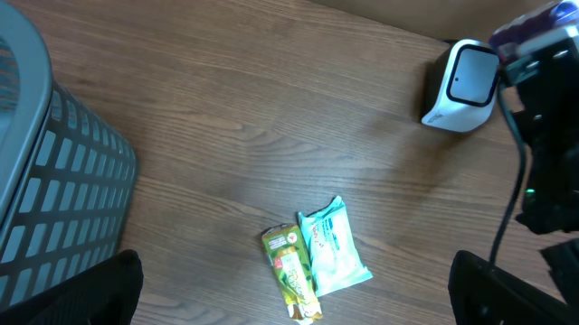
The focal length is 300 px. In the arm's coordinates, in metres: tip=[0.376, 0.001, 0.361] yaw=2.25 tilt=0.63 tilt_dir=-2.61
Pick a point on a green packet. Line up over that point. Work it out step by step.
Green packet: pixel (282, 237)
Where the gripper would land: (264, 224)
Offset right in the picture ≈ 0.025 m
Offset up in the picture ≈ -0.017 m
Picture right, in the arm's axes = (cos(yaw), sin(yaw)) = (cos(2.25), sin(2.25)) = (-0.628, 0.778)
Picture up, in the arm's axes = (-sin(yaw), cos(yaw)) = (-0.778, -0.628)
Move = offset right * picture right + offset up * picture up = 0.025 * (-0.628, 0.778) + (-0.017) * (-0.778, -0.628) = (-0.002, 0.030) m
Goal = tip + move = (0.376, 0.001) + (-0.002, 0.030) = (0.374, 0.031) m
Distance to move = sqrt((-0.002)^2 + 0.030^2) = 0.030 m
Lined up before the move (within 0.02 m)? 0.030 >= 0.02, so no
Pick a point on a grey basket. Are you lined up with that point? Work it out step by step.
Grey basket: pixel (67, 157)
Where the gripper would land: (264, 224)
Offset right in the picture ≈ -0.174 m
Offset up in the picture ≈ 0.062 m
Picture right, in the arm's axes = (cos(yaw), sin(yaw)) = (cos(2.25), sin(2.25)) = (-0.628, 0.778)
Picture up, in the arm's axes = (-sin(yaw), cos(yaw)) = (-0.778, -0.628)
Move = offset right * picture right + offset up * picture up = -0.174 * (-0.628, 0.778) + 0.062 * (-0.778, -0.628) = (0.061, -0.174) m
Goal = tip + move = (0.376, 0.001) + (0.061, -0.174) = (0.437, -0.173) m
Distance to move = sqrt(0.061^2 + (-0.174)^2) = 0.184 m
Lined up (within 0.02 m)? 0.184 >= 0.02, so no
